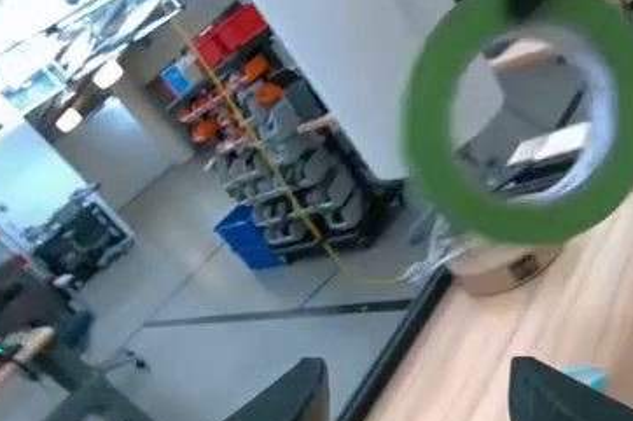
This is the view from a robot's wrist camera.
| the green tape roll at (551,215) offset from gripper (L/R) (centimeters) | right by 7 |
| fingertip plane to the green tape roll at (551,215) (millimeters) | 165 |
